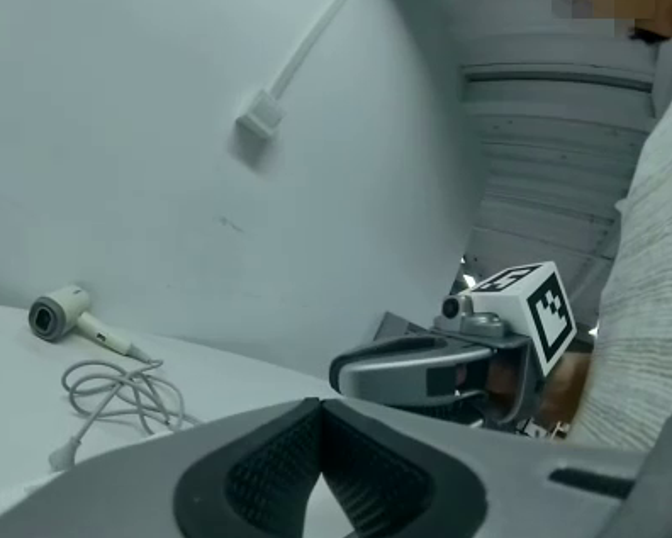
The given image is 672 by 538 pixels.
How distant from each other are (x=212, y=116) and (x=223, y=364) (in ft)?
1.91

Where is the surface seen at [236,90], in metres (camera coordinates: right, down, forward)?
(-0.226, -0.420, 0.509)

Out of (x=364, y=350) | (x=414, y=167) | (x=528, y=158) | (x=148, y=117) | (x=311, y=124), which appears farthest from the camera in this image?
(x=528, y=158)

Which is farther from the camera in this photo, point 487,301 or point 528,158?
point 528,158

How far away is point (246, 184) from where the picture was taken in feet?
1.98

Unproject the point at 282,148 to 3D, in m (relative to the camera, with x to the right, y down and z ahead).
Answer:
(-0.141, -0.325, 0.645)

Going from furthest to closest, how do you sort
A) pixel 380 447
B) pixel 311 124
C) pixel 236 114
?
pixel 311 124 → pixel 236 114 → pixel 380 447

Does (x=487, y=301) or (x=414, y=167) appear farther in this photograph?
(x=414, y=167)

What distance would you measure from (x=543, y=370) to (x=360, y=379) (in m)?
0.13

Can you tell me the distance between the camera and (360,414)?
0.09m

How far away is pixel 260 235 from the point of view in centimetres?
67.2

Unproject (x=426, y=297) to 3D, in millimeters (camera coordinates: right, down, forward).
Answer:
(627, 197, 1717)

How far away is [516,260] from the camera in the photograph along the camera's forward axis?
3554 mm

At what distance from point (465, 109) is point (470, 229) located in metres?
1.03

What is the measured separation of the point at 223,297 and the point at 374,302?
75.1 centimetres

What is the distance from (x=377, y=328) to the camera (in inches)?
51.65

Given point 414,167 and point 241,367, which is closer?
point 241,367

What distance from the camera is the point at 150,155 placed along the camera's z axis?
42.3 centimetres

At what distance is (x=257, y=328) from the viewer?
0.74 m

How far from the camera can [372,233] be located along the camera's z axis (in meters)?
1.05

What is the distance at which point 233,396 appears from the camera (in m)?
0.46

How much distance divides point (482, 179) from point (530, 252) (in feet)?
6.13

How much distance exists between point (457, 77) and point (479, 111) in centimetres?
26.1
